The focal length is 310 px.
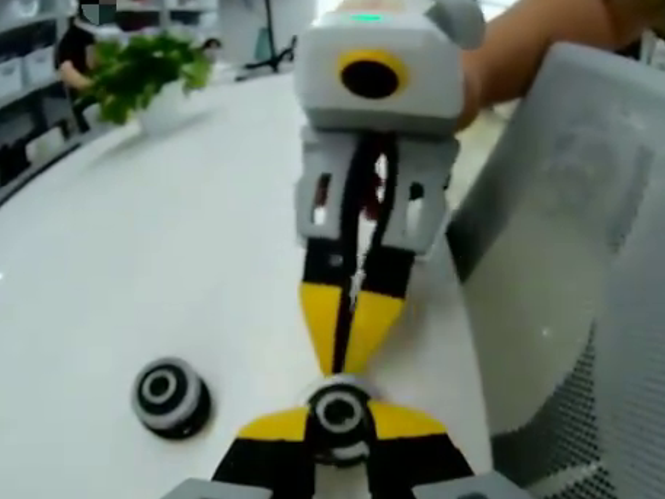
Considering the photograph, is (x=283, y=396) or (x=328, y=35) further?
(x=283, y=396)

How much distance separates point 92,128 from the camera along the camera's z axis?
3.216 ft

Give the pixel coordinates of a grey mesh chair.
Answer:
(640, 272)

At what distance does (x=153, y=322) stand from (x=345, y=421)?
5.93 inches

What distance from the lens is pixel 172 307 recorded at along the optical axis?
0.20 metres

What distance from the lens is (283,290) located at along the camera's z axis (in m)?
0.21

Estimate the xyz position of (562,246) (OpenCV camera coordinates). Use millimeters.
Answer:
(149, -4, 161)

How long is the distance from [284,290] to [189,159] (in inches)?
14.30

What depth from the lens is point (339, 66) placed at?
0.09m

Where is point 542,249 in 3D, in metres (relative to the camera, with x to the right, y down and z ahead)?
(0.143, -0.002, 0.177)

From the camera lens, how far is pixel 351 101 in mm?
97

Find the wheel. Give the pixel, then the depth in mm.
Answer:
(341, 409), 120 mm

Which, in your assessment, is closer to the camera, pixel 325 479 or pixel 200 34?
pixel 325 479

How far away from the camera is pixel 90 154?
0.69 m

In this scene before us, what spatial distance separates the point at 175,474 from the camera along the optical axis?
0.11m

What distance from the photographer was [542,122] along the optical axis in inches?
6.93

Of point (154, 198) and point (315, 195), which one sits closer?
point (315, 195)

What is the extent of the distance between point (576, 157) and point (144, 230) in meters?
0.39

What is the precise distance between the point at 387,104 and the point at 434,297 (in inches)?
5.28
